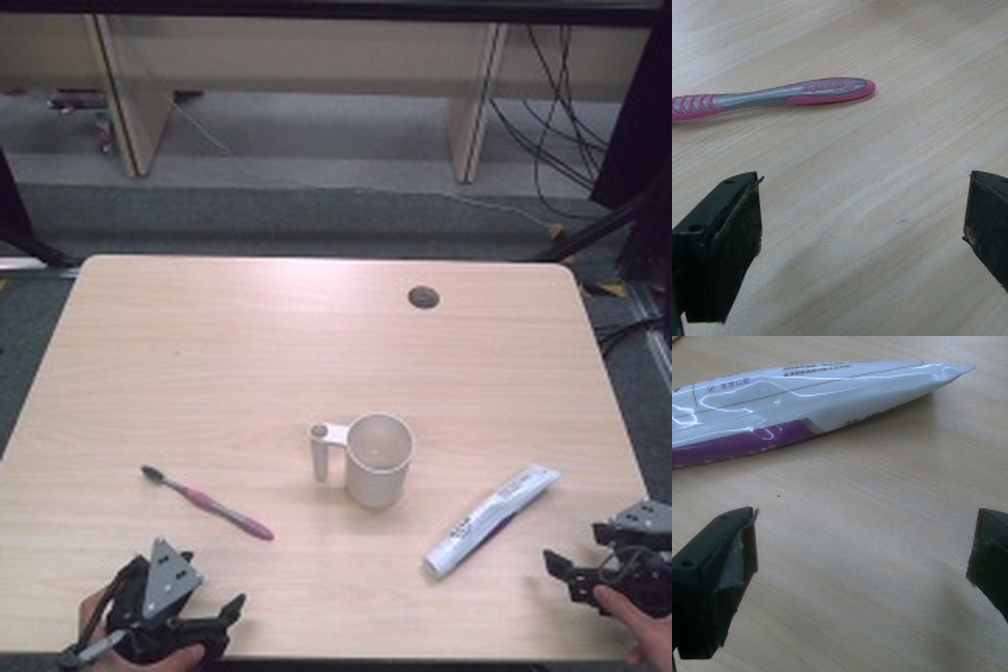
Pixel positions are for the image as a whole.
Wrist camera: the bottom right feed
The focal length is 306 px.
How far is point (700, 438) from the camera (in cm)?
14.4
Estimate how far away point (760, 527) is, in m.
0.141
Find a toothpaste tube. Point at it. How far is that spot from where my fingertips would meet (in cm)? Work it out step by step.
Where the fingertips would meet: pixel (859, 521), depth ≈ 11.2 cm
Toothpaste tube: pixel (749, 413), depth ≈ 14.3 cm
Ahead = object depth - fingertip depth = 14.3 - 11.2 = 3.1 cm
Right of the fingertips ≈ -4.9 cm
Down from the fingertips ≈ -4.9 cm
Distance = √(ahead² + right² + down²) = √(3.1² + (-4.9)² + (-4.9)²) = 7.6 cm
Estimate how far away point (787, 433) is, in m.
0.146
